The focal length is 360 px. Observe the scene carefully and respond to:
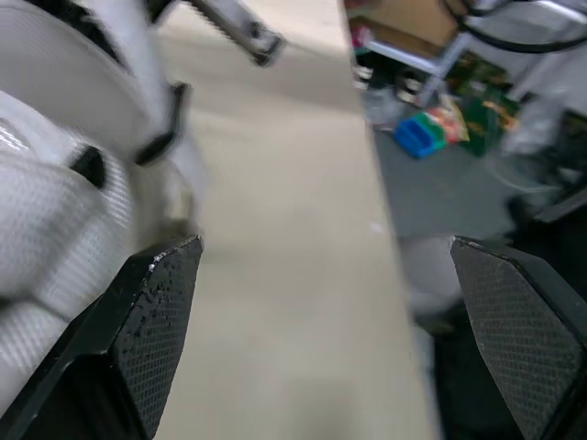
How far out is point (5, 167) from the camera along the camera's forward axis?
0.061m

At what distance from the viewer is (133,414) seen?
0.063 metres

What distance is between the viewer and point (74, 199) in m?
0.072

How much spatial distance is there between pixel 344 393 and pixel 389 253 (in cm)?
6.9

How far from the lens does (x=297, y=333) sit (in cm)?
13.2

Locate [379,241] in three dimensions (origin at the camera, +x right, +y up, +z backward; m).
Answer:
(0.040, -0.010, -0.172)

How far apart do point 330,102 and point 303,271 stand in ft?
0.412

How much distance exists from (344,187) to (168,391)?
13.4 centimetres

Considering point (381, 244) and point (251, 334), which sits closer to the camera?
point (251, 334)

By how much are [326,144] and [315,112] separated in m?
0.027

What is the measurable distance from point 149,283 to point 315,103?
0.182 meters

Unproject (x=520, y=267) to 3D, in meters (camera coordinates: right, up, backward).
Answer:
(0.047, -0.010, -0.074)

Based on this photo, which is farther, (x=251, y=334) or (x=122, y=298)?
(x=251, y=334)

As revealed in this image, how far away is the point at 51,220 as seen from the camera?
68 mm

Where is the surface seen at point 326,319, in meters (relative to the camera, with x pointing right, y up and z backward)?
(0.012, -0.039, -0.140)

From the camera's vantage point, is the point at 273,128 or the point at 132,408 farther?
the point at 273,128

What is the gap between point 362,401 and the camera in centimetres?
12.5

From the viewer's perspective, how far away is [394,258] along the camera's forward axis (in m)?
0.171

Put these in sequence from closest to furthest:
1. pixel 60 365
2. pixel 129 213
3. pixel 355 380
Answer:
1. pixel 60 365
2. pixel 129 213
3. pixel 355 380

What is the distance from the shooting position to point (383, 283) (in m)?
0.159

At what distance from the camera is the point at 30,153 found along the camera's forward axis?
6.6 cm

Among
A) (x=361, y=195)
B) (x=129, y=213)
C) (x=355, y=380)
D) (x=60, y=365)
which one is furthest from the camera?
(x=361, y=195)
